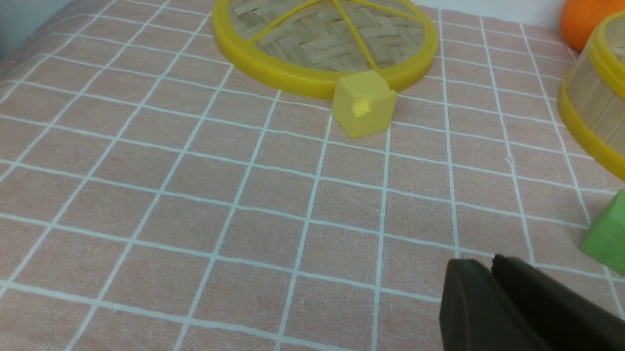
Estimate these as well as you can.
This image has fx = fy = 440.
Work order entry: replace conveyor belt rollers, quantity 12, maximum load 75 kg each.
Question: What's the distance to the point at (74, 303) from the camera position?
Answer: I'd estimate 234 mm.

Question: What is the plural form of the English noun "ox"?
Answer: Oxen

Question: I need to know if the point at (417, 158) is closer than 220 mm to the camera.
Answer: no

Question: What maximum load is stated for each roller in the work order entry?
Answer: 75 kg

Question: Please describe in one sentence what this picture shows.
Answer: A surface with a pale grid pattern holds a yellow cube, a green block, round yellow-rimmed items with a woven look and part of an orange object, while a dark gripper part appears at the lower right.

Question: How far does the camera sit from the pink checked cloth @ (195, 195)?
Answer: 301 mm.

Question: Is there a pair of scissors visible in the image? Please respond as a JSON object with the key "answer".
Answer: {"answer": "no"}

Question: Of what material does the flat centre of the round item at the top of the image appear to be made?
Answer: Woven strips, possibly bamboo

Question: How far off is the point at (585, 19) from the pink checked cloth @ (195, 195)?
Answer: The distance is about 471 mm.

